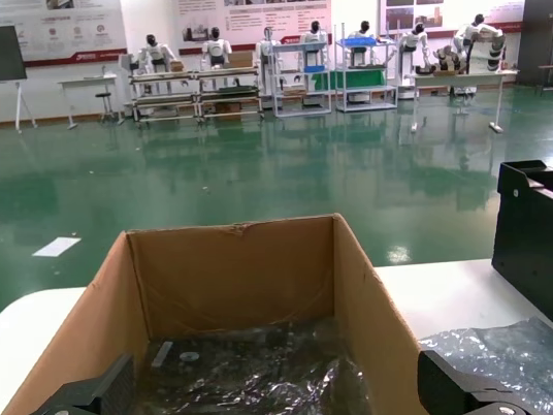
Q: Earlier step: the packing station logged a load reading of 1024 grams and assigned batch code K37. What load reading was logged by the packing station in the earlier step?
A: 1024 grams
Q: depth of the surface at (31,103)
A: About 652.9 cm.
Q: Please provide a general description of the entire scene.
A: A cardboard box with plastic material inside stands on a white surface in the foreground, with black gripper parts visible at the lower edges. Beyond it is a large room with a glossy green floor. Several humanoid robots, along with shelves and tables, are arranged near the far wall beneath printed posters.
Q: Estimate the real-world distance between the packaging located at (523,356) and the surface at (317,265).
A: About 24.2 cm.
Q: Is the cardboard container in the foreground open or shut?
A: Open at the top
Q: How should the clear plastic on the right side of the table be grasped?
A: Pinch a raised fold gently
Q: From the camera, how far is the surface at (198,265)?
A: About 45.5 cm.
